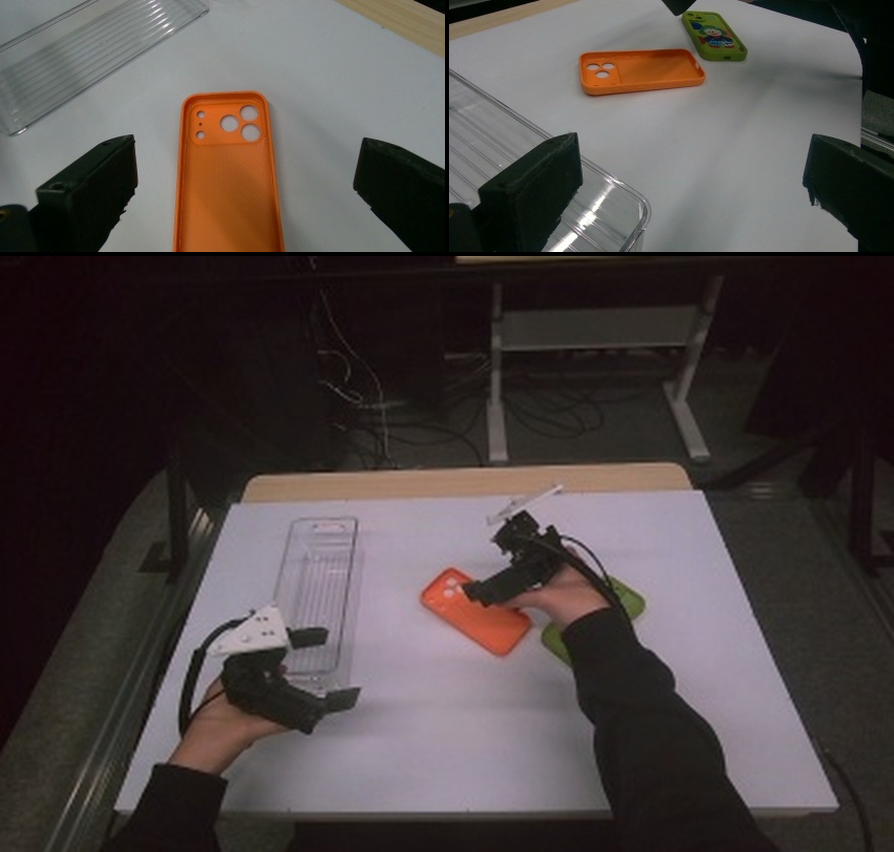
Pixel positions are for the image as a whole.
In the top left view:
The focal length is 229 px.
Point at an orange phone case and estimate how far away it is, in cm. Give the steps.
Location: (229, 173)
Edges: (178, 171), (275, 171)
Apparent size = 275 − 178 = 97 px
True size ≈ 7.9 cm
Depth = focal length × true size / apparent size = 229 × 7.9 / 97 = 18.7 cm
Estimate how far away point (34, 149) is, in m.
0.215
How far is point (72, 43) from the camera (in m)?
0.276
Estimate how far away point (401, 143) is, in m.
0.189
